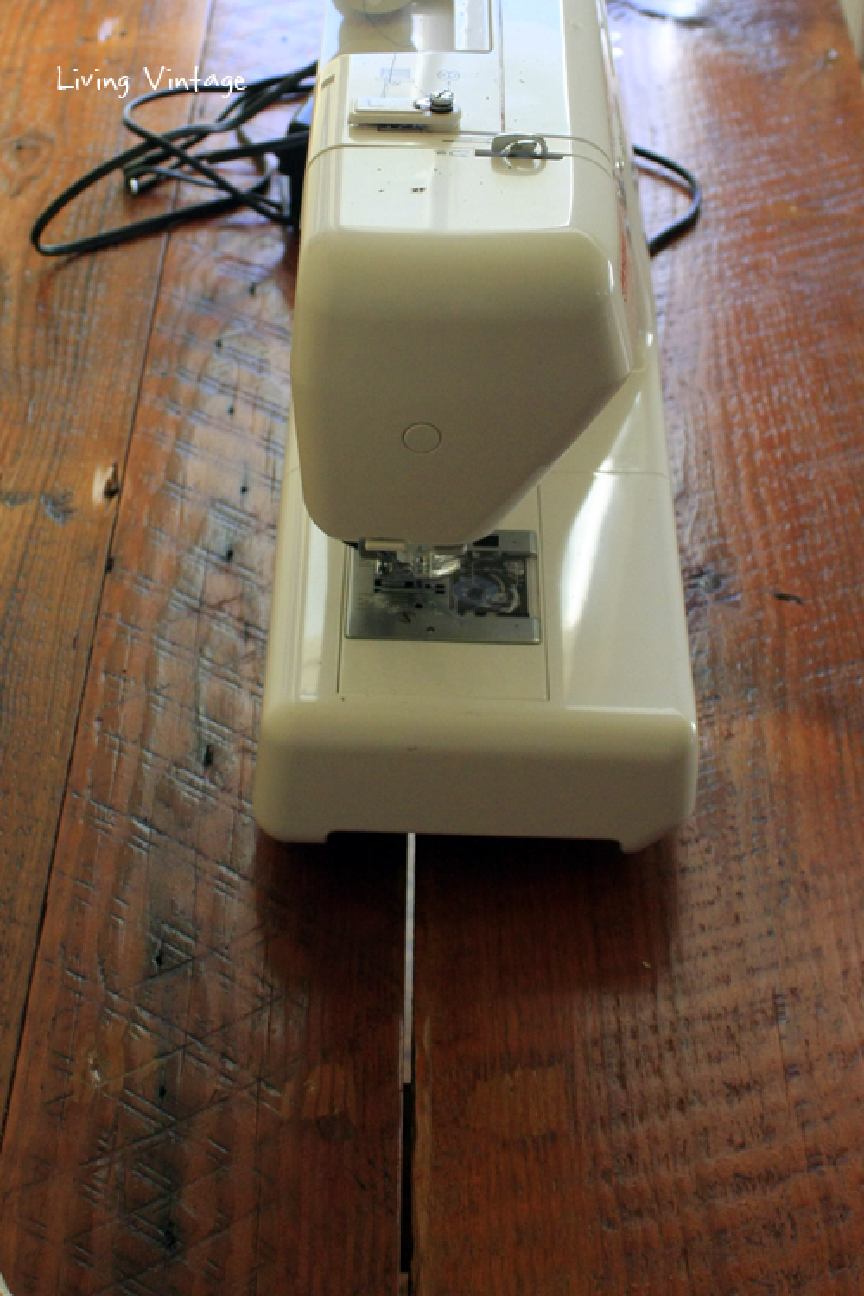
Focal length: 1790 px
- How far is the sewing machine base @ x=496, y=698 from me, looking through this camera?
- 75.4 centimetres or so.
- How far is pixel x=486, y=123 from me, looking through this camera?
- 66.8 centimetres or so.
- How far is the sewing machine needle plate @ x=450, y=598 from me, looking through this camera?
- 77.4 centimetres or so.
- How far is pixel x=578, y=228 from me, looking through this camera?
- 64.0 centimetres or so.
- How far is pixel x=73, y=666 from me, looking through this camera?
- 85.7 centimetres or so.
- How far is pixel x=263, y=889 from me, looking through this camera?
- 79.2 centimetres or so.
